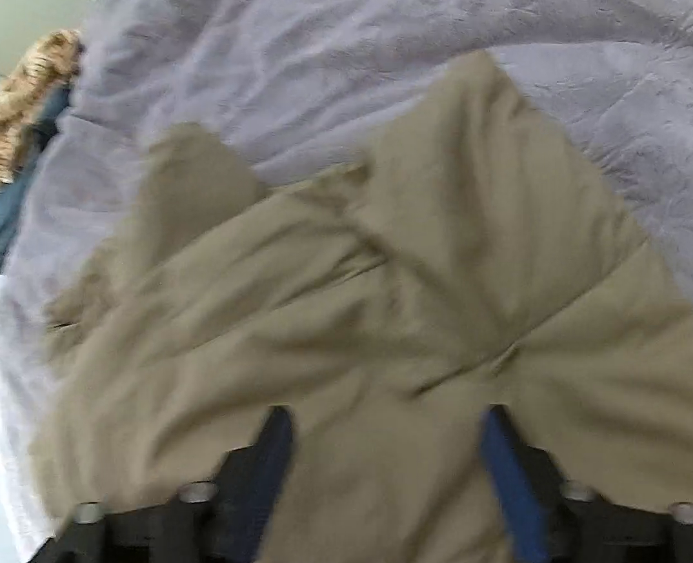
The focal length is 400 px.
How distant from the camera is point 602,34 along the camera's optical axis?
163mm

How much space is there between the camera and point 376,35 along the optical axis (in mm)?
211

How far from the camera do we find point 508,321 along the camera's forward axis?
0.122m

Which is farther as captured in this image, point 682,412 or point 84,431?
point 84,431

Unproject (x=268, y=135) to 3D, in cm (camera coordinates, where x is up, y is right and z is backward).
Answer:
(10.0, -5.5, -25.3)

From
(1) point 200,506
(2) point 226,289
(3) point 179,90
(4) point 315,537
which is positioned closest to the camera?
(1) point 200,506

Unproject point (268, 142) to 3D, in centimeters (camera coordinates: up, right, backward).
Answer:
(9.4, -5.4, -25.2)

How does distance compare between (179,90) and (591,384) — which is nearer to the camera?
(591,384)

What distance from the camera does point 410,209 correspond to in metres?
0.133

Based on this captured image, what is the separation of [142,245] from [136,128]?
27.1 cm

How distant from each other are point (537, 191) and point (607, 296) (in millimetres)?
45

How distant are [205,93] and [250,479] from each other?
1.064ft

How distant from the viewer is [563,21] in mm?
169

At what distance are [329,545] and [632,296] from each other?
131 millimetres

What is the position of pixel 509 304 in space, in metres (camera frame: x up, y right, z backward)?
(-0.007, 0.053, -0.122)

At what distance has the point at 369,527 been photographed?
0.107 metres

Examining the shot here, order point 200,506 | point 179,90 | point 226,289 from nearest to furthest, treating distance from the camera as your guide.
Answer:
1. point 200,506
2. point 226,289
3. point 179,90

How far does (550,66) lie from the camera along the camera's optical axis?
0.176 m

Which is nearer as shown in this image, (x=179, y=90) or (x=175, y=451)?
(x=175, y=451)

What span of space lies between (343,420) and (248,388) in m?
0.035

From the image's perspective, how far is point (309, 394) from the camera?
13.1 cm

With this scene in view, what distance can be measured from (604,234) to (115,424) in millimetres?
206

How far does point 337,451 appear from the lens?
0.392 feet
